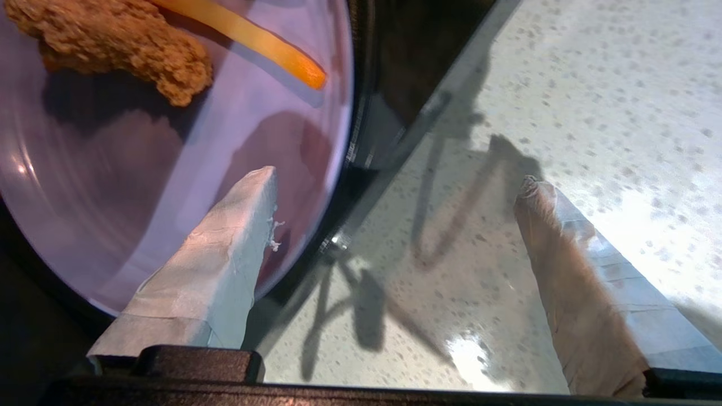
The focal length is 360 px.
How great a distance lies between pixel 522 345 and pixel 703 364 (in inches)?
4.93

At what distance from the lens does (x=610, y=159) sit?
15.9cm

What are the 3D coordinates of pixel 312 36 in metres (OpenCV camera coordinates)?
(-0.018, -0.063, 0.138)

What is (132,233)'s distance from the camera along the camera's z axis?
0.609 ft

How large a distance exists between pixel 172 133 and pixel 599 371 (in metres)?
0.185

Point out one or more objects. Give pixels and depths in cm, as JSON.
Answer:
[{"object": "plate", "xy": [141, 185], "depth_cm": 18.4}, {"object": "orange strip", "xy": [254, 39], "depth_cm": 14.4}]

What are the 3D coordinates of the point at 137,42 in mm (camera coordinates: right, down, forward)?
(-88, -63, 143)

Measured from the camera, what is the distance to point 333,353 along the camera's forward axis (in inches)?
8.75

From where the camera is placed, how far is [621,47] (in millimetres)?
153

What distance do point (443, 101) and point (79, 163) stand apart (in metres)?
0.189

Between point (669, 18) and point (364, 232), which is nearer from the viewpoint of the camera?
point (669, 18)

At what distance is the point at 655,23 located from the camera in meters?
0.147

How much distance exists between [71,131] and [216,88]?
91mm

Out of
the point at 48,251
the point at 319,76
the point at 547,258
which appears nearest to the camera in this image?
the point at 547,258

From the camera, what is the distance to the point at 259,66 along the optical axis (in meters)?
0.151

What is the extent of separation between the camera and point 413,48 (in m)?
0.138

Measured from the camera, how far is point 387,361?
209 mm

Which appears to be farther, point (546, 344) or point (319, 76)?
point (546, 344)
